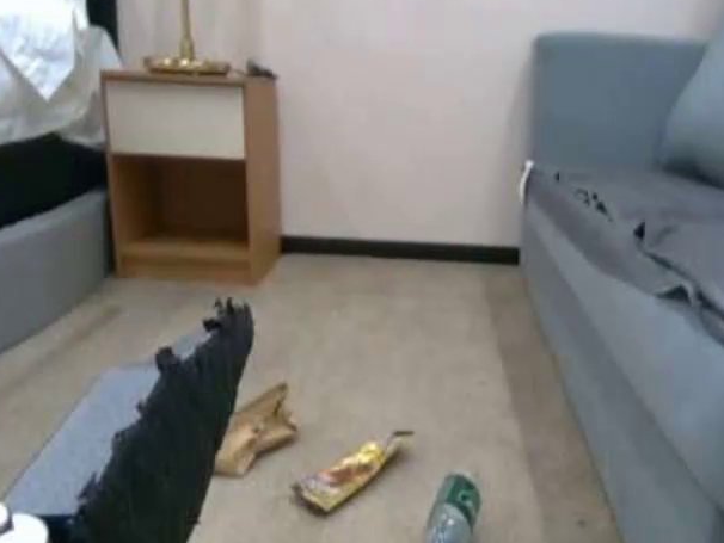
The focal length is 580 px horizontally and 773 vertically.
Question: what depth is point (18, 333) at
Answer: 4.5 ft.

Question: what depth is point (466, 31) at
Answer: 6.2 ft.

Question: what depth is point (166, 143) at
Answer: 5.7 ft.

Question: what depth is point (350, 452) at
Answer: 3.3 ft.

